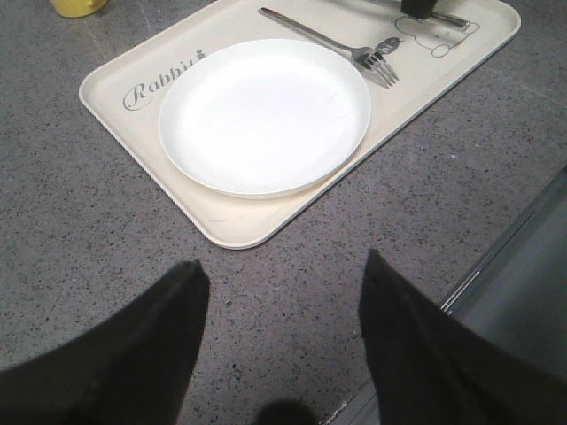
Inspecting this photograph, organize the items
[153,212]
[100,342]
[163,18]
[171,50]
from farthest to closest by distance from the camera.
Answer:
[163,18], [171,50], [153,212], [100,342]

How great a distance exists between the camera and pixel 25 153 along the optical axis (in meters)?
0.40

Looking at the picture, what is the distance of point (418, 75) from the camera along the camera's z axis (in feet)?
1.33

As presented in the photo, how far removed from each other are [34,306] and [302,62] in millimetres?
307

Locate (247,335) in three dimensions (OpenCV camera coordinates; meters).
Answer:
(-0.024, 0.094, 0.287)

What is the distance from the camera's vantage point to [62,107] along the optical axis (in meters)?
0.43

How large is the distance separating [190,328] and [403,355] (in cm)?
4.9

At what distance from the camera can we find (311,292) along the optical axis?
0.30 metres

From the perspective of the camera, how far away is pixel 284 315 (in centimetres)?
29.2

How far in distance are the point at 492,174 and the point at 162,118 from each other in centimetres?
27.7

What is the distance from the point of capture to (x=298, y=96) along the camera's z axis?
0.40 meters

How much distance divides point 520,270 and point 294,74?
0.26 metres

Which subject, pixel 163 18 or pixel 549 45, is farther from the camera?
pixel 163 18

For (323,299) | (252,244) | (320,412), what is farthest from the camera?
(252,244)

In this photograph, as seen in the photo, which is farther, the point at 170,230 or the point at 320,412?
the point at 170,230

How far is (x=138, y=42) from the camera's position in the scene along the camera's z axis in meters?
0.48

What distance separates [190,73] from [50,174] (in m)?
0.15

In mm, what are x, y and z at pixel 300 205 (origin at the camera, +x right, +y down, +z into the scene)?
(13, 10, 332)

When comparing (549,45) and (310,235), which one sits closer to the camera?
(310,235)

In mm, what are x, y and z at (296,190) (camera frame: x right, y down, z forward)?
(10, -2, 338)

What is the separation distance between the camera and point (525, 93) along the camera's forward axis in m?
0.38

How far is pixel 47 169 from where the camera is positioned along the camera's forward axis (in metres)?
0.39

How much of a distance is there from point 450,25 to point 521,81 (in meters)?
0.10
